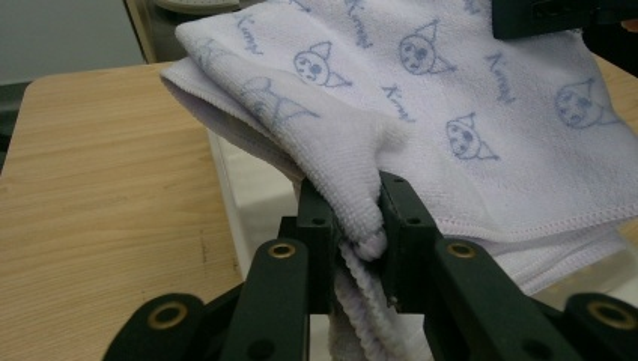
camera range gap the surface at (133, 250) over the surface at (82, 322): 1.4 inches
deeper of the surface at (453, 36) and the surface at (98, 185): the surface at (98, 185)
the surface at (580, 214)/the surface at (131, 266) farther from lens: the surface at (131, 266)
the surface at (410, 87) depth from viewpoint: 6.6 inches
